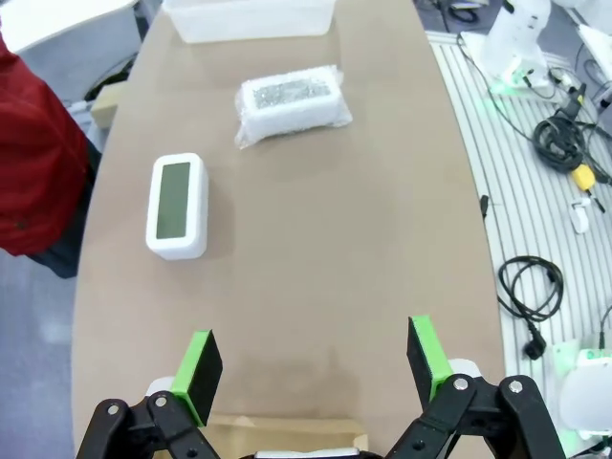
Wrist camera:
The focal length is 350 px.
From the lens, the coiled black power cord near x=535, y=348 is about 491 mm away.
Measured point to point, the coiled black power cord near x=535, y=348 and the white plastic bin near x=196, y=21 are 839 mm apart.
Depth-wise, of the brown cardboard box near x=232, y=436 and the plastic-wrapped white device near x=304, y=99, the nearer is the brown cardboard box.
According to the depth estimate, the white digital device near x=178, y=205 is 422 mm from the camera.
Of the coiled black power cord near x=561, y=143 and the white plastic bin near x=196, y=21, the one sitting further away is the coiled black power cord.
